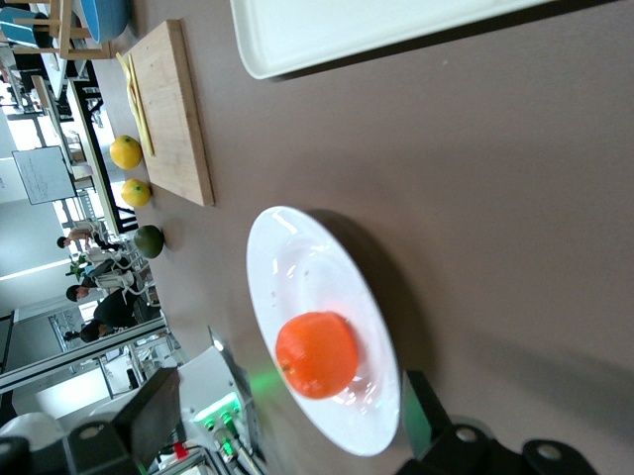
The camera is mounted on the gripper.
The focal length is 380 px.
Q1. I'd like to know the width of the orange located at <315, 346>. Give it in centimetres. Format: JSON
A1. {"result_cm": 6.7}

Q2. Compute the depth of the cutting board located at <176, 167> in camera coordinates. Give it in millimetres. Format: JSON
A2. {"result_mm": 604}

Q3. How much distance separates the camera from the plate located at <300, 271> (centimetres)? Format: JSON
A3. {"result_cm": 37.8}

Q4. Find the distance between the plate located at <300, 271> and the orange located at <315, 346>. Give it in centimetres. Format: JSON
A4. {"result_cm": 8.8}

